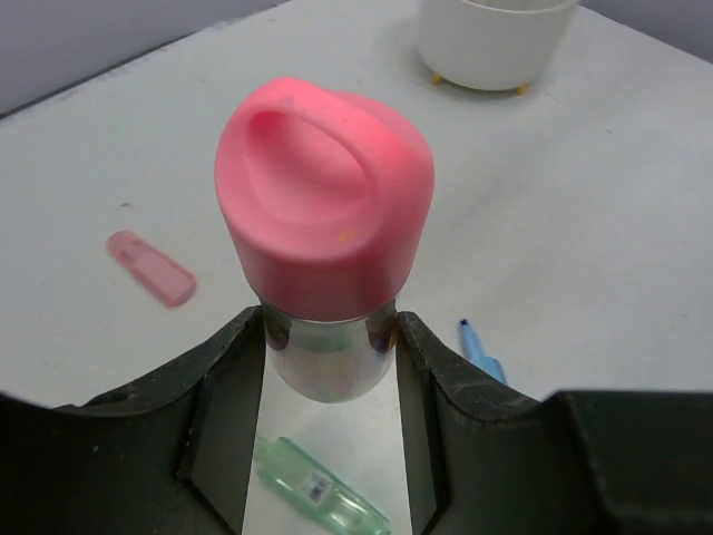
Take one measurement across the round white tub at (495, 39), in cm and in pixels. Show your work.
True span ≈ 13.4 cm
Edges: (417, 47), (556, 47)
Span in pixels = 556 - 417 = 139 px
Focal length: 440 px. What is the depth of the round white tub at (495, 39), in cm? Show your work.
Distance from the camera = focal length * true span / span in pixels = 440 * 13.4 / 139 = 42.4 cm
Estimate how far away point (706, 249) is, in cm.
35.7
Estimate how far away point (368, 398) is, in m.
0.29
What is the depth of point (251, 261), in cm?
8.3
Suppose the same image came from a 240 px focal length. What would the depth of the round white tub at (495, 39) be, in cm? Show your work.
Distance from the camera = focal length * true span / span in pixels = 240 * 13.4 / 139 = 23.1 cm
